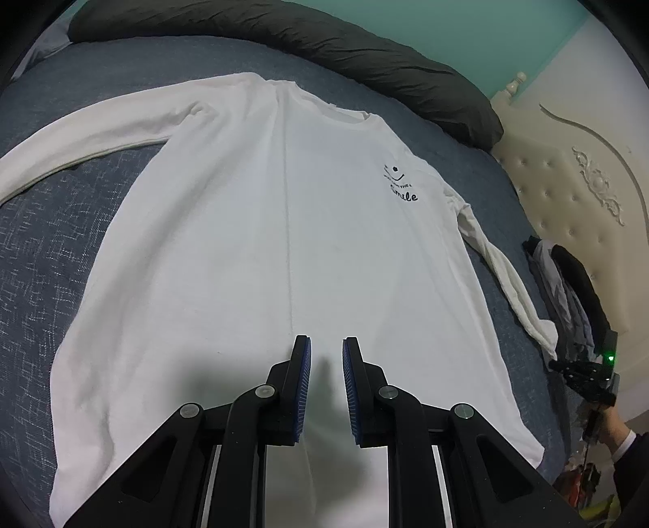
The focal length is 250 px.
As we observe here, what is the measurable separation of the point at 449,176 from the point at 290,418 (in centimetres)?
60.7

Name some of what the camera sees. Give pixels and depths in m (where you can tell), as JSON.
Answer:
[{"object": "white long-sleeve shirt", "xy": [251, 252], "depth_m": 0.178}, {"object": "blue bedspread", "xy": [37, 252]}]

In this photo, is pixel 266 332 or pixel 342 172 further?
pixel 342 172

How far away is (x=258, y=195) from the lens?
0.208 meters

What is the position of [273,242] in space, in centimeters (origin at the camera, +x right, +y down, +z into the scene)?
(-4.0, -2.5, 19.2)

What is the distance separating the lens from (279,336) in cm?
15.9

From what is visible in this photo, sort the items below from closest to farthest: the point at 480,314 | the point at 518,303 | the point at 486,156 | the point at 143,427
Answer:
the point at 143,427 → the point at 480,314 → the point at 518,303 → the point at 486,156

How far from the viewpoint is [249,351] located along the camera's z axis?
0.146m

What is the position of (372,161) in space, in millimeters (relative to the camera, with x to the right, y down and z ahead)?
(68, -163, 334)

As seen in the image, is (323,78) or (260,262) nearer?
(260,262)

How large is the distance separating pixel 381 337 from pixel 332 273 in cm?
6.6

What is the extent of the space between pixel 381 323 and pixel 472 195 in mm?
526

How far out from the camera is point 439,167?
1.663ft

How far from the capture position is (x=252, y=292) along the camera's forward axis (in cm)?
16.5

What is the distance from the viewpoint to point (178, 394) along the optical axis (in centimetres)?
11.4

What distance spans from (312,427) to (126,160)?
0.274 m

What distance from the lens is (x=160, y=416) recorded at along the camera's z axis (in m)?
0.103

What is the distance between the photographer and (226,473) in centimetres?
4.3
